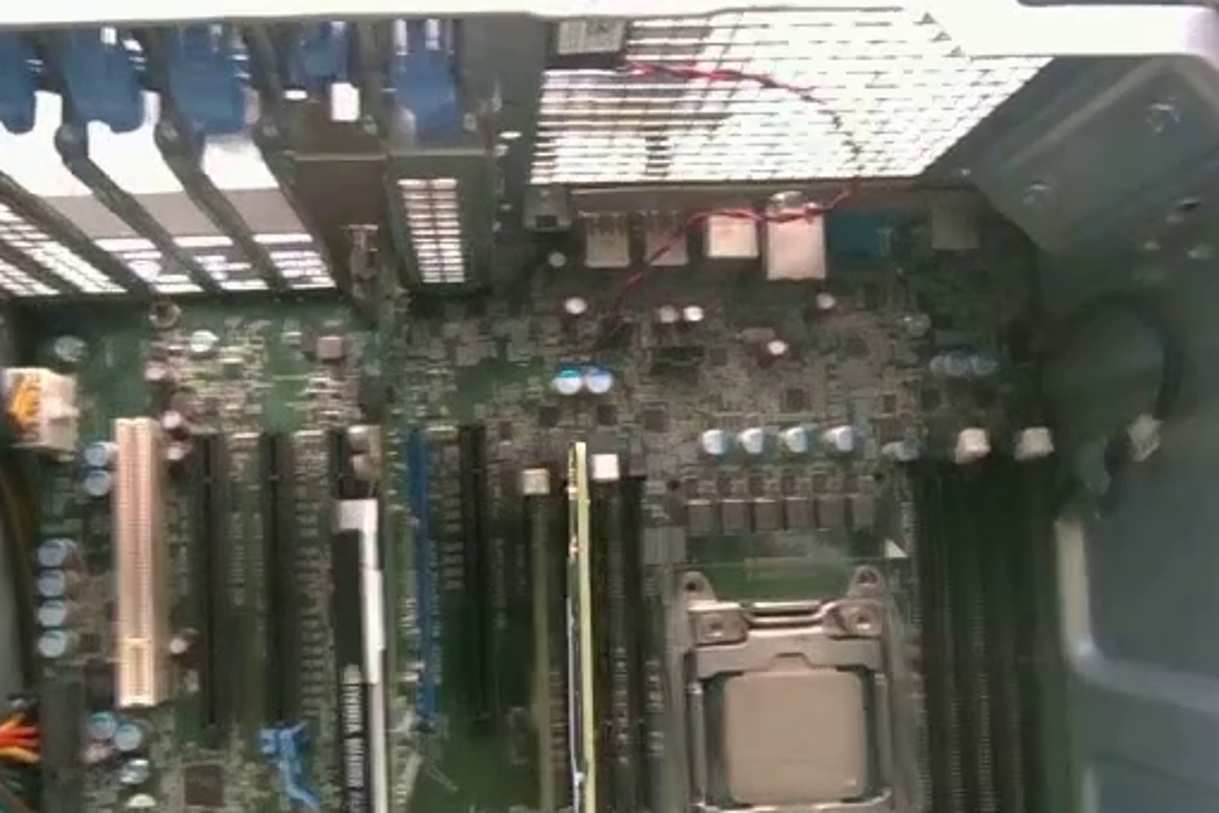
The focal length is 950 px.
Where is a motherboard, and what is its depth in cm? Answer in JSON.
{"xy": [400, 637], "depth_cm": 24.2}
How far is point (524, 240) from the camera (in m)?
0.296
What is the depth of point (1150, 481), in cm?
26.6
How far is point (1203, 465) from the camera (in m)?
0.246
